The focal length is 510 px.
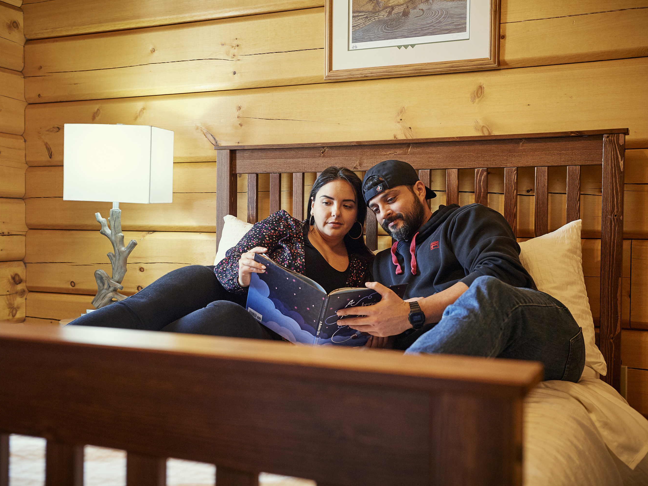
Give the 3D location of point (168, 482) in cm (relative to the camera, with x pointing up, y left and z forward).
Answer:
(-30, 20, 65)

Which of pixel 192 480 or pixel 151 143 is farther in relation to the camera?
pixel 151 143

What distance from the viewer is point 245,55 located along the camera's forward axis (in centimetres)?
206

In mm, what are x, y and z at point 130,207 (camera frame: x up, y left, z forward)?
(155, 853, 2259)

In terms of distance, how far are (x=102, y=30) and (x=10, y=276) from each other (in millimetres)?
1200

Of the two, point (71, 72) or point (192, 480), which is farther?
point (71, 72)

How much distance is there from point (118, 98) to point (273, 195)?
35.9 inches

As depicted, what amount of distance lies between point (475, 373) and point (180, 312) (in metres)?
1.14

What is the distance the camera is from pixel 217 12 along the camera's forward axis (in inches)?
82.3

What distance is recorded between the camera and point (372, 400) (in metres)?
0.43

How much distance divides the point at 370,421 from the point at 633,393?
1.56 meters

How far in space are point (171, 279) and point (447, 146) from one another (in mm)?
981

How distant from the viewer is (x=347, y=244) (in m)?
1.73

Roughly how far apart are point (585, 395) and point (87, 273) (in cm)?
204

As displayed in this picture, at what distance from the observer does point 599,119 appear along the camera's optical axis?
64.8 inches

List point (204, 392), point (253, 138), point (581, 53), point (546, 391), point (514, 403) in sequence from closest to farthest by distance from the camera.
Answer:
point (514, 403) < point (204, 392) < point (546, 391) < point (581, 53) < point (253, 138)

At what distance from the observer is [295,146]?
1.87 meters

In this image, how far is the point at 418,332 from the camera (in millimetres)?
1395

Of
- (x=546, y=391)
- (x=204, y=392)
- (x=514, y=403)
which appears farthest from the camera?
(x=546, y=391)

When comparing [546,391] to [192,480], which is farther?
[546,391]

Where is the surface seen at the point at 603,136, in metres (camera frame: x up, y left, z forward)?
(0.32, -0.84, 1.55)

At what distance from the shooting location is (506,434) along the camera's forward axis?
395mm

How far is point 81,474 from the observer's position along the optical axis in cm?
52
